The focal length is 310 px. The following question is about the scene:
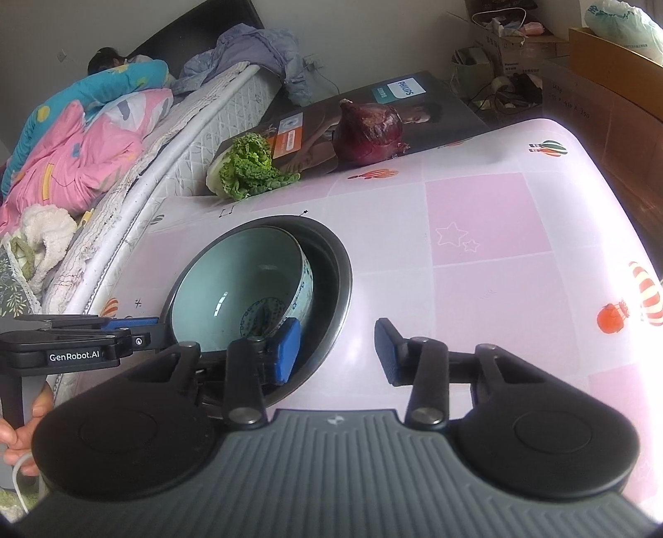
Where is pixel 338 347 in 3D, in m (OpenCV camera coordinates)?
(0.002, 0.067, 0.216)

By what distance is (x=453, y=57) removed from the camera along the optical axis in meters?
1.146

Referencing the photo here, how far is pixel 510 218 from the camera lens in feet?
0.760

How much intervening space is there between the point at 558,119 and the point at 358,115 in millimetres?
678

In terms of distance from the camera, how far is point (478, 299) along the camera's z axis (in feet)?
0.659

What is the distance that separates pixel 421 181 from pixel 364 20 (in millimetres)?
1424

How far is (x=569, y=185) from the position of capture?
231mm

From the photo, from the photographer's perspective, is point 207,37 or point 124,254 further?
point 207,37

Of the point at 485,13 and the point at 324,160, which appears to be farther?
the point at 485,13

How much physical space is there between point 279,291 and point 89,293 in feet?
1.504

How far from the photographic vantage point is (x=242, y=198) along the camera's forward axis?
434 millimetres

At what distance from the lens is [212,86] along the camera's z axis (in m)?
0.916

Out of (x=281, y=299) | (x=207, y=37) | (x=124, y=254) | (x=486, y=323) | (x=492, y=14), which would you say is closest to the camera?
(x=486, y=323)

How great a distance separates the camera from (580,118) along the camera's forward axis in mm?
553

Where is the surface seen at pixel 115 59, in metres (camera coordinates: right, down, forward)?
(-1.271, -1.124, 1.175)

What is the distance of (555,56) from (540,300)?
130.4cm

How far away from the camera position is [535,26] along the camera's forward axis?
0.784m

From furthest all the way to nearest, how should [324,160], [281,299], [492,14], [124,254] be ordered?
[492,14], [124,254], [324,160], [281,299]

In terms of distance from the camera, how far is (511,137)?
31.2cm

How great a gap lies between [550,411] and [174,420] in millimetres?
79

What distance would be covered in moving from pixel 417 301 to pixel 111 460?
20.9 centimetres

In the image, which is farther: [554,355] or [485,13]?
[485,13]

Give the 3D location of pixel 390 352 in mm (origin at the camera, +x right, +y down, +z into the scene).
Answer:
(18, 33, 100)
